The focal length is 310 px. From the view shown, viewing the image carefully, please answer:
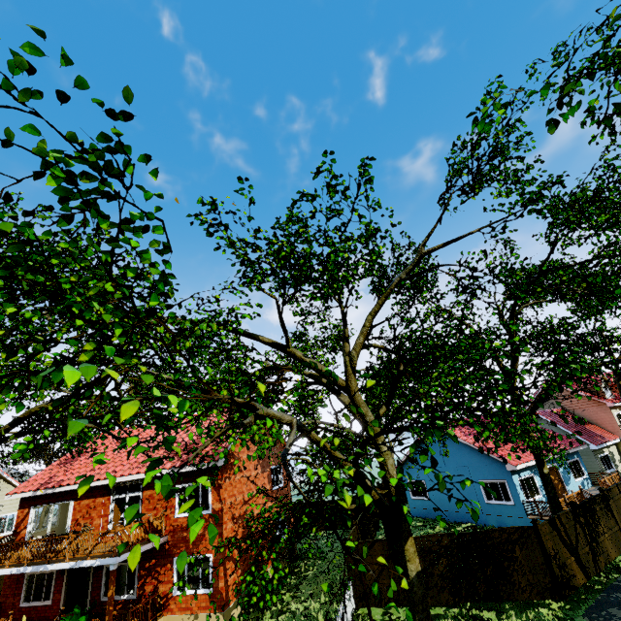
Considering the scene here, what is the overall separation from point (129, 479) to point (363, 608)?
12600 millimetres

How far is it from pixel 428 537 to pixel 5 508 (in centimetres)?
3058

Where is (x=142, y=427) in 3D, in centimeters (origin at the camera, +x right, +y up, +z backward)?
(-462, -321, -852)

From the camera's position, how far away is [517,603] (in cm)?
1218

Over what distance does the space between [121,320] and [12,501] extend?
32.9m

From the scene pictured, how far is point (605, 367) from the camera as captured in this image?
47.8ft

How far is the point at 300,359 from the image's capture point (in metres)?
9.52

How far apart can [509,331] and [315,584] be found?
55.3ft

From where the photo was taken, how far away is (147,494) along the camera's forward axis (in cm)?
1611

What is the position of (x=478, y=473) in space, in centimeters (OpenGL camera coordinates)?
(1190, -1156, -2195)

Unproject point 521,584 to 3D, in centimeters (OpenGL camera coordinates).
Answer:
(837, -1088, -1232)

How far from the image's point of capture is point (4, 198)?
2.88 m

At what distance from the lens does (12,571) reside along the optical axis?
1342 centimetres

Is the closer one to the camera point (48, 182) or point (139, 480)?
point (48, 182)

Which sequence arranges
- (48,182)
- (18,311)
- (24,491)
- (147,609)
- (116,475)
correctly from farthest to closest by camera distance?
(24,491) > (116,475) > (147,609) > (18,311) > (48,182)

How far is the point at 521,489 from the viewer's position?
20.0 m

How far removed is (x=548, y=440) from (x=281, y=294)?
22.1 feet

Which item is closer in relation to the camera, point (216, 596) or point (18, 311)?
point (18, 311)

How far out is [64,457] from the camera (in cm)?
2086

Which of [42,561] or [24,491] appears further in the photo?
[24,491]

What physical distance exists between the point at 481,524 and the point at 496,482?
333 centimetres

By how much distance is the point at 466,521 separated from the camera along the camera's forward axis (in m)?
22.5

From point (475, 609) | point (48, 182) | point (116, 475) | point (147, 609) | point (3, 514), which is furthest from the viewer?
point (3, 514)
